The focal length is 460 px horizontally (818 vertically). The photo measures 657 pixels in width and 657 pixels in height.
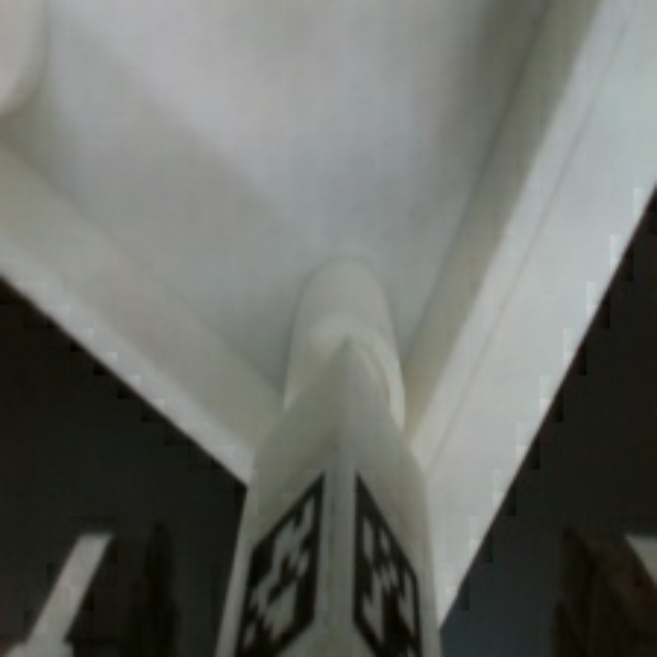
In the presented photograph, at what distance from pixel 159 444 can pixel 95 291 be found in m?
0.05

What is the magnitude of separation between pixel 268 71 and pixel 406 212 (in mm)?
47

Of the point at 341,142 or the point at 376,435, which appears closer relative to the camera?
the point at 376,435

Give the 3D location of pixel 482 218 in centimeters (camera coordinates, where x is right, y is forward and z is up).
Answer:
(4.2, 13.0, 1.6)

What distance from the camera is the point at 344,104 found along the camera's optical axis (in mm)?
134

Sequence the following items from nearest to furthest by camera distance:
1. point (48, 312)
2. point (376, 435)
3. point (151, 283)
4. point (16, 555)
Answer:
1. point (376, 435)
2. point (48, 312)
3. point (151, 283)
4. point (16, 555)

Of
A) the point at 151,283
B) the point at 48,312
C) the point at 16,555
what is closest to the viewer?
the point at 48,312

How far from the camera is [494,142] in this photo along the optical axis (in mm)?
136

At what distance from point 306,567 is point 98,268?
0.284ft

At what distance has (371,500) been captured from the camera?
8.8cm

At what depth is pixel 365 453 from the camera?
0.306ft

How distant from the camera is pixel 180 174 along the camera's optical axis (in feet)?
0.46

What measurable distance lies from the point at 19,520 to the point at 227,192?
10.7cm

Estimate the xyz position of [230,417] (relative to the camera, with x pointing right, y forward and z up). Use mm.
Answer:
(-29, 130, -15)

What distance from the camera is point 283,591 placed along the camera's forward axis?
8.0 centimetres

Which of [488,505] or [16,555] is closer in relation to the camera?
[488,505]

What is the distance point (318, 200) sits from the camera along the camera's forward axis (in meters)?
0.14

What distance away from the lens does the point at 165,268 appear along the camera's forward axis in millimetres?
145

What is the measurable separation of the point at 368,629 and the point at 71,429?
12.9cm

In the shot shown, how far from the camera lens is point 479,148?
136mm

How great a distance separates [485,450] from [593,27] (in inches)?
2.53

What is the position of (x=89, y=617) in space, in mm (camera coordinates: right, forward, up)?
(-36, 68, -24)
